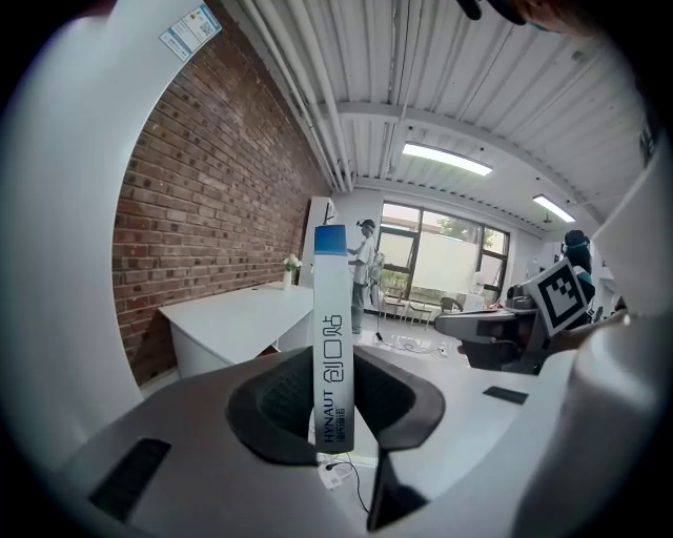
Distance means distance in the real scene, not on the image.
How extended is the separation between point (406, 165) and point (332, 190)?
157.2 cm

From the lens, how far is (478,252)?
3059 mm

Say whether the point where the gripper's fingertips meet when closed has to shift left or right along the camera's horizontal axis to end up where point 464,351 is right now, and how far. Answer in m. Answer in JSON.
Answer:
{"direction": "right", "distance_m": 0.182}

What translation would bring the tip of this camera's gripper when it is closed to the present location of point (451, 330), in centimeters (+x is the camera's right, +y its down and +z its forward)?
(14.6, 2.2, 6.2)

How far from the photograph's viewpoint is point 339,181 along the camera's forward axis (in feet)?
8.744

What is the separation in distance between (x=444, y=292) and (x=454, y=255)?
0.901m

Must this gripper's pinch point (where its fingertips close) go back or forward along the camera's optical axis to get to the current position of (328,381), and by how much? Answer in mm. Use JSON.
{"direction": "back", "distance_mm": 28}

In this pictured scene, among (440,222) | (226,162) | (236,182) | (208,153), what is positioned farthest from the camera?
(440,222)

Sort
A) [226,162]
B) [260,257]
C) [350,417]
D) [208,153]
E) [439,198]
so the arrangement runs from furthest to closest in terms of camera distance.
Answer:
[439,198] → [260,257] → [226,162] → [208,153] → [350,417]

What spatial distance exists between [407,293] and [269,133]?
3.650 m

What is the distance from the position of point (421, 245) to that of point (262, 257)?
10.784 ft

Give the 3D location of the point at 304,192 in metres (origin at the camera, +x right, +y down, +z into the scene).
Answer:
(-0.382, -1.052, 1.943)

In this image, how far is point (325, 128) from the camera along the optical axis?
1407 millimetres

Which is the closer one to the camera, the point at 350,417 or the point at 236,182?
the point at 350,417

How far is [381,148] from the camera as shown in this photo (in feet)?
6.743

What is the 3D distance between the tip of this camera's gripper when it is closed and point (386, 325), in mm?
2993

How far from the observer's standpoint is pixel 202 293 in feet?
2.636

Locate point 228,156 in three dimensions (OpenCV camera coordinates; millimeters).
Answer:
(-653, -729, 752)

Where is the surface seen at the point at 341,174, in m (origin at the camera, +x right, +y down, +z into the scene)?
(0.133, -1.669, 2.457)

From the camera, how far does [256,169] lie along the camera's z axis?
1.021 m

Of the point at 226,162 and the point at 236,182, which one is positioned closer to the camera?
the point at 226,162

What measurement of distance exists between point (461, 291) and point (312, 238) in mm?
3630

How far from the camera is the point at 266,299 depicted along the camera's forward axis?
1.045 m

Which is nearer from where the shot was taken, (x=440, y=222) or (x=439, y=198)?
(x=439, y=198)

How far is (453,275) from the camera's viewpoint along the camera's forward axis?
321.0 cm

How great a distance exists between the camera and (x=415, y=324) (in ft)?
9.790

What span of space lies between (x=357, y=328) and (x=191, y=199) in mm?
2340
